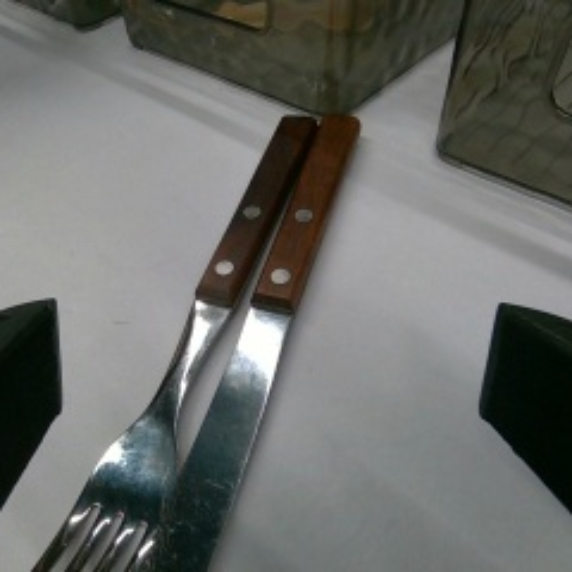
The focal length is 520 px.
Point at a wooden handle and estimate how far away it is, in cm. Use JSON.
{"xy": [246, 237], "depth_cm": 17.1}
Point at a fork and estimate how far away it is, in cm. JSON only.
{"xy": [113, 518], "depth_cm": 12.6}
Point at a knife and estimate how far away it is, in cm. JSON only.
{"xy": [272, 311], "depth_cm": 15.5}
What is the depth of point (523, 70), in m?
0.158
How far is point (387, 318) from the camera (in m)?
0.155
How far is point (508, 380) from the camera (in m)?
0.087
